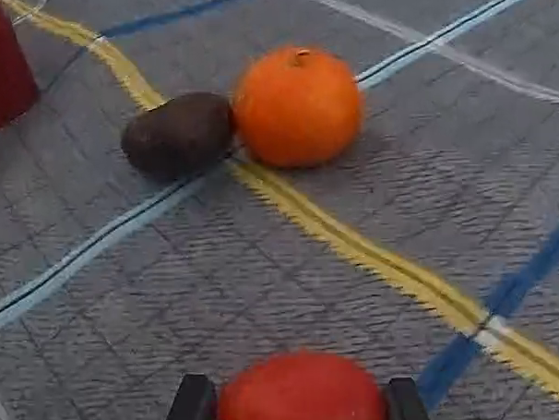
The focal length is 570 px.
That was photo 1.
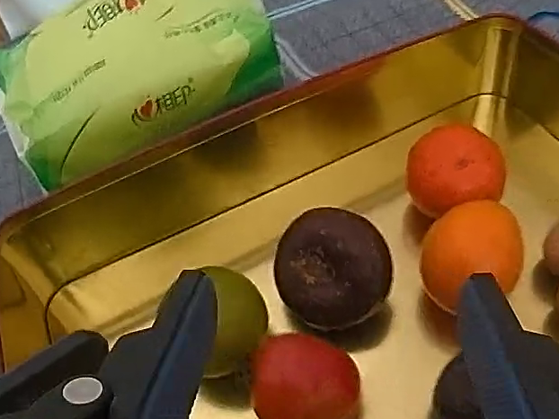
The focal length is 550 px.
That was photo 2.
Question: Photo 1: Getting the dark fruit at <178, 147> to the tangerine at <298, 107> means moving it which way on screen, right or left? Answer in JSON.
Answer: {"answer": "right"}

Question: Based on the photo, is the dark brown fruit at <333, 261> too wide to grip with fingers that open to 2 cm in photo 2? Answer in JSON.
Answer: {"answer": true}

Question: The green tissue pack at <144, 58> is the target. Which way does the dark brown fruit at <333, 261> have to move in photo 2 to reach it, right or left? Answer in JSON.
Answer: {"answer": "left"}

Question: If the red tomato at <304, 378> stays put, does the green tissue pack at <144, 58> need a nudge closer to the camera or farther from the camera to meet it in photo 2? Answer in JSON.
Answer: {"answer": "closer"}

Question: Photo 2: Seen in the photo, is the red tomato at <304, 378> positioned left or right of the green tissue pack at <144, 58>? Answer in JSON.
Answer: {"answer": "right"}

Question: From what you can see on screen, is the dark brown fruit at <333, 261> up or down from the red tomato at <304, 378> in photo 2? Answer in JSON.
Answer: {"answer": "up"}

